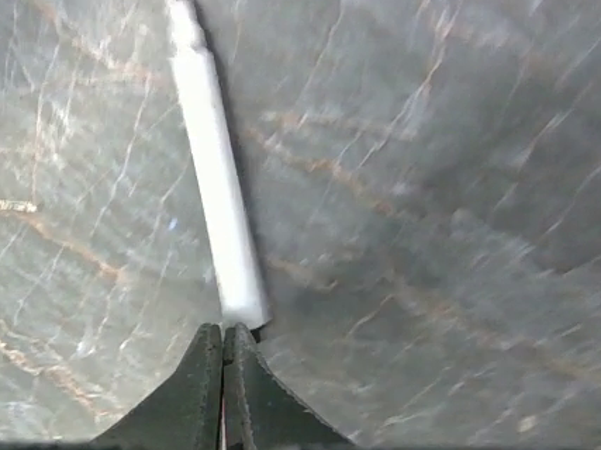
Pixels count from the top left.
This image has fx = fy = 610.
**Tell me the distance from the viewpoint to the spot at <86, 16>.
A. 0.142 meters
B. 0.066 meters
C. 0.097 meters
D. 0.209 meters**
A. 0.142 meters

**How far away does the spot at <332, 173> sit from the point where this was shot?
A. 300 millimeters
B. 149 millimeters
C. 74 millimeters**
B. 149 millimeters

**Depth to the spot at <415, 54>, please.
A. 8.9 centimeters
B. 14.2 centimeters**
B. 14.2 centimeters

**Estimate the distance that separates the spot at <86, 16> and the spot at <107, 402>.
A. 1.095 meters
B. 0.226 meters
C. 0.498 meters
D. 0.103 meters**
D. 0.103 meters

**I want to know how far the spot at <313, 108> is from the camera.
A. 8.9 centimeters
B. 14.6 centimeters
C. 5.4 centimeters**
B. 14.6 centimeters

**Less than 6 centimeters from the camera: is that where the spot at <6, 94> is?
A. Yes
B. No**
B. No

